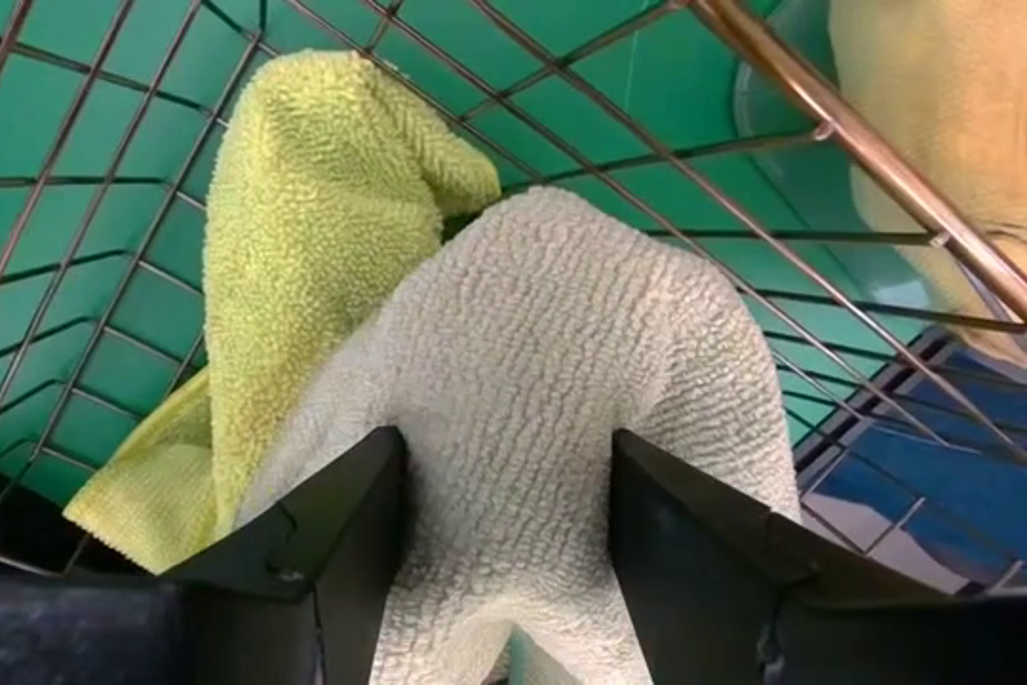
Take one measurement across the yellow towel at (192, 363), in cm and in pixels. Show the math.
Physical span: about 15.7 cm
Edges: (68, 518), (409, 94)
Apparent span = sqrt((409 - 68)^2 + (518 - 94)^2) = 544 px
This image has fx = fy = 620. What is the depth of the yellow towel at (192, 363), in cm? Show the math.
Distance from the camera = focal length * physical span / apparent span = 620 * 15.7 / 544 = 17.9 cm
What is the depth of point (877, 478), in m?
0.257
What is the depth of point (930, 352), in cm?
26.0
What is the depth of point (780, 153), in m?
0.211
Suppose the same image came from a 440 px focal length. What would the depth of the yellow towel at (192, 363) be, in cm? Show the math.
Distance from the camera = focal length * physical span / apparent span = 440 * 15.7 / 544 = 12.7 cm
